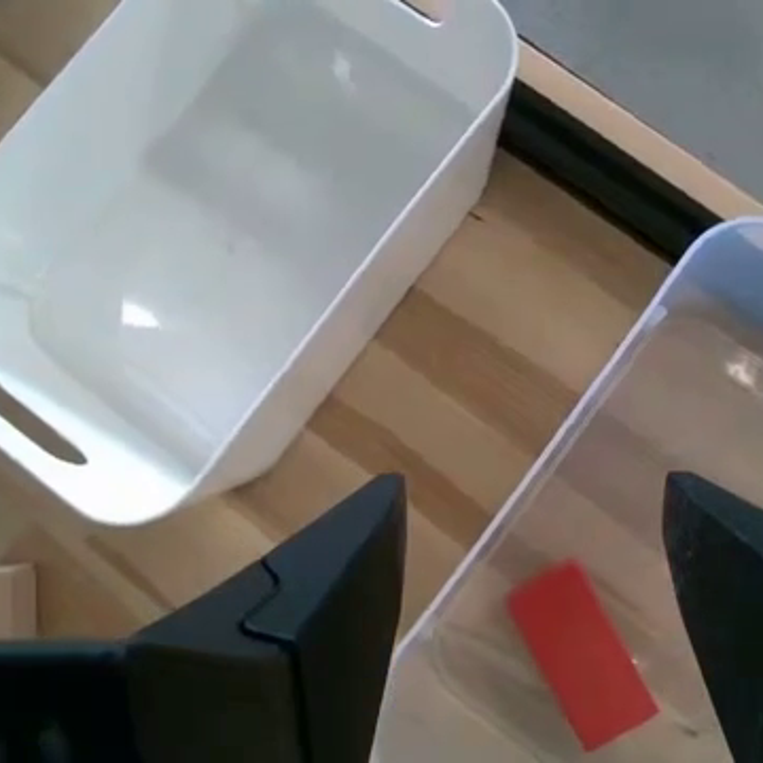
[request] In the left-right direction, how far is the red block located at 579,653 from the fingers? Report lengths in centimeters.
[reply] Right: 2.7 cm
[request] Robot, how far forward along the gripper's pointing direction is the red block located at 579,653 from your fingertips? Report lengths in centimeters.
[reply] 10.6 cm
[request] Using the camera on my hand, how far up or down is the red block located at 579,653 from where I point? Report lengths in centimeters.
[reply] Down: 12.6 cm
